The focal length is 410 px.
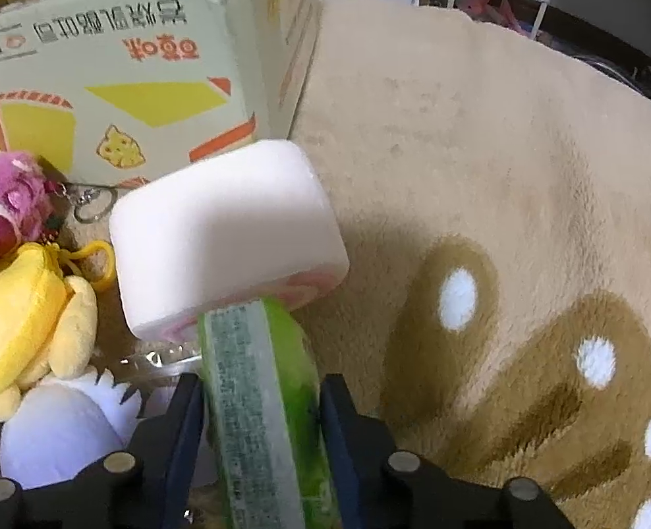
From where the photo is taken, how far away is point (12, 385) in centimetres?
10.7

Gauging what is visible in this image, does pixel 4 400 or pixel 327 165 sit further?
pixel 327 165

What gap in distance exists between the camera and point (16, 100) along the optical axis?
12.5 cm

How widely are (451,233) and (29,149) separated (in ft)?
0.69

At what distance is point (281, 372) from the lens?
10.8 cm

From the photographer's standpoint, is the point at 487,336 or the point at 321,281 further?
the point at 487,336

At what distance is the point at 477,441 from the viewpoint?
0.15 meters

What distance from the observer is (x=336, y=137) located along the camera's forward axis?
20.3 centimetres

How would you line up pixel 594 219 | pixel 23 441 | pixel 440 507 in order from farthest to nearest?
pixel 594 219 > pixel 23 441 > pixel 440 507

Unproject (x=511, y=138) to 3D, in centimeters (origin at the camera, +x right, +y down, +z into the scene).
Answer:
(10.9, -7.2, 20.9)

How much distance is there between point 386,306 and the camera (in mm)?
169

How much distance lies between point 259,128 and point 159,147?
4.4cm

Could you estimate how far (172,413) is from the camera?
91 mm

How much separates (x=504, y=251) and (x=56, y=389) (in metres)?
0.20

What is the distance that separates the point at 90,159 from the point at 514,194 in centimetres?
21.0

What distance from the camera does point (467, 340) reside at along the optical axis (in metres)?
0.16

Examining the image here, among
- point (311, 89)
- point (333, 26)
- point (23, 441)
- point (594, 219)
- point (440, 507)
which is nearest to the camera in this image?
point (440, 507)

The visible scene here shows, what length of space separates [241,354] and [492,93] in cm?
21.6

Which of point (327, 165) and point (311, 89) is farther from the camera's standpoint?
point (311, 89)

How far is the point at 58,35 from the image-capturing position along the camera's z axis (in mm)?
97

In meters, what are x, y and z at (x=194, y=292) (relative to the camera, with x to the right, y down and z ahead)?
(-0.041, 0.008, 0.121)

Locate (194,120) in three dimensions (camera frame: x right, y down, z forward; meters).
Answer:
(-0.046, -0.053, 0.136)

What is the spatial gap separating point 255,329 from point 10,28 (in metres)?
0.13
